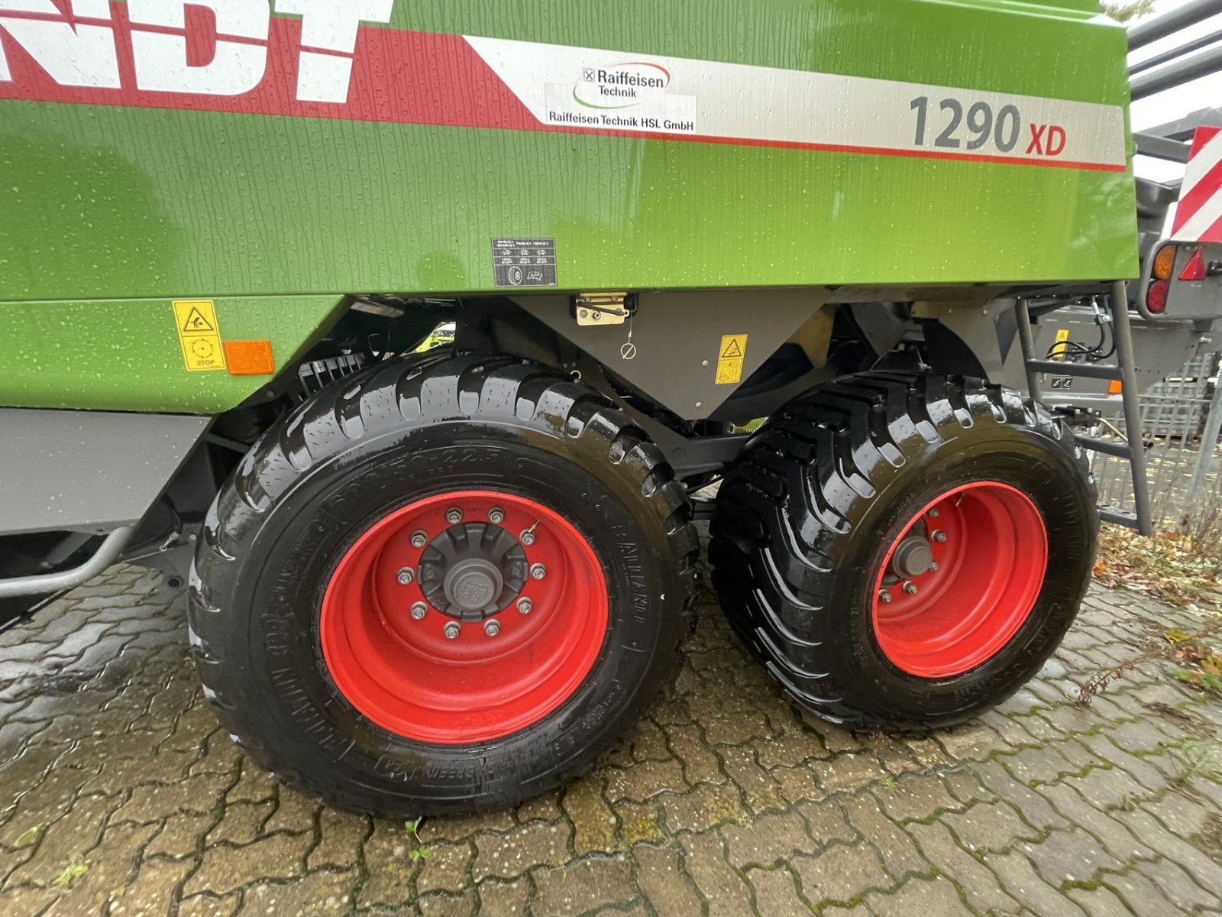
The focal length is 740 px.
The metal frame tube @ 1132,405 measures four centimetres across.
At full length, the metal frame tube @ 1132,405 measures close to seventy centimetres.
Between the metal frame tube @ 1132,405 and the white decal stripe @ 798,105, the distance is one hundred thirty centimetres.
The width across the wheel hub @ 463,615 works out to sixty-one centimetres.
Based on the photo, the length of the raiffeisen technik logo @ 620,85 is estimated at nineteen centimetres.
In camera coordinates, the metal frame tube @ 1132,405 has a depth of two hundred three centimetres.
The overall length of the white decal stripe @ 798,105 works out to one hundred thirty-four centimetres.
